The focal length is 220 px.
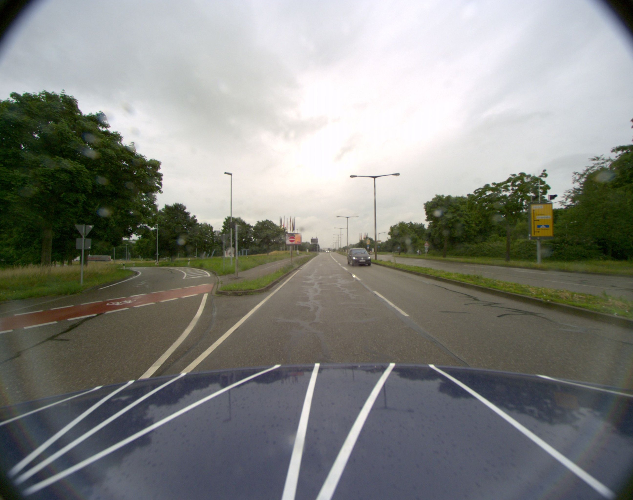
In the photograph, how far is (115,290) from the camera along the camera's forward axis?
1174 cm

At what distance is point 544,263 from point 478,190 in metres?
9.44

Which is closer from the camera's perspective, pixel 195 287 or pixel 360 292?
pixel 360 292

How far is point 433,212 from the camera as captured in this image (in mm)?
33628

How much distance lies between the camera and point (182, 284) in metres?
13.0

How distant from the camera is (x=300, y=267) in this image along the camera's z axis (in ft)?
72.0

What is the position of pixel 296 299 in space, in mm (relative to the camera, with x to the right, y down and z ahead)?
(-722, 1620, 7630)

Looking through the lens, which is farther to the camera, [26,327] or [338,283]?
[338,283]

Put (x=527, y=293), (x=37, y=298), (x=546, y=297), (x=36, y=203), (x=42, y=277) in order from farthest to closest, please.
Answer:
(x=42, y=277), (x=36, y=203), (x=37, y=298), (x=527, y=293), (x=546, y=297)

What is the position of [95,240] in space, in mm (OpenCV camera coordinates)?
(-21023, -1160, 21028)

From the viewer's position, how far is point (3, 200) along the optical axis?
33.2 ft

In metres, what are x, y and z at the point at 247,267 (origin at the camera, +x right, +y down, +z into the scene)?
(-6.27, 1.33, 19.79)

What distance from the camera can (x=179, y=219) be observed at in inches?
2100

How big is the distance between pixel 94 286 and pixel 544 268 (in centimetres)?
3107

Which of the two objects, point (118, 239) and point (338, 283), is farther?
point (118, 239)

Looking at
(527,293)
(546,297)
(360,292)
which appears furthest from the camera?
(360,292)

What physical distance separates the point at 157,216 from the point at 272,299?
28.2 m

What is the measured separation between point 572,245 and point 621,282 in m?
16.3

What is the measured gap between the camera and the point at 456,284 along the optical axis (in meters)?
8.86

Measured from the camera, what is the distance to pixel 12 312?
301 inches

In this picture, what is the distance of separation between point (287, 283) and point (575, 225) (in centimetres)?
3104

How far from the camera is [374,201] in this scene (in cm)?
2563

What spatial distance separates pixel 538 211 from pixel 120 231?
44.7m
